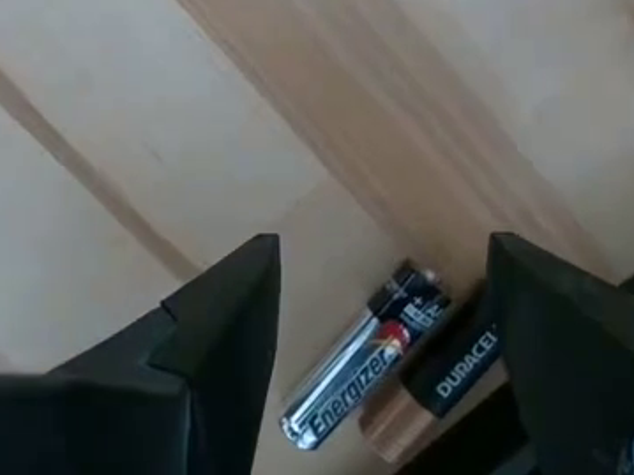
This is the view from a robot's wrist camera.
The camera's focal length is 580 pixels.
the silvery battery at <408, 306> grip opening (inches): 0.5
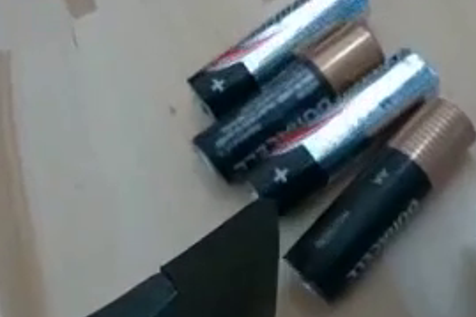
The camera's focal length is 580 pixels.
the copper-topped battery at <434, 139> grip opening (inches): 0.6
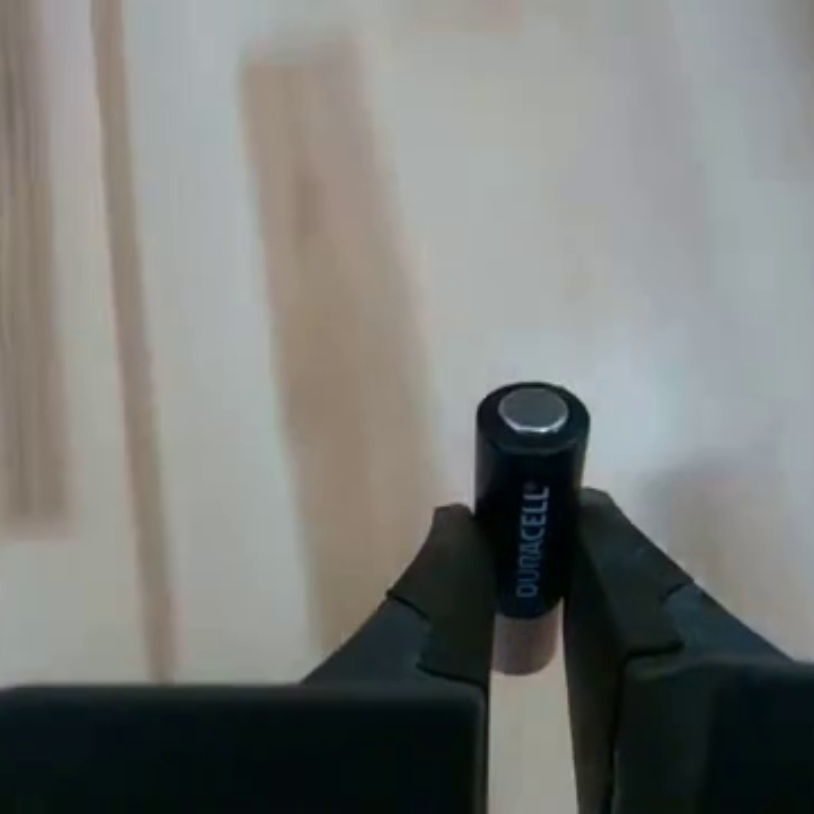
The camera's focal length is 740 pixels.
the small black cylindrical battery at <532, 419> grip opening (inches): 0.5
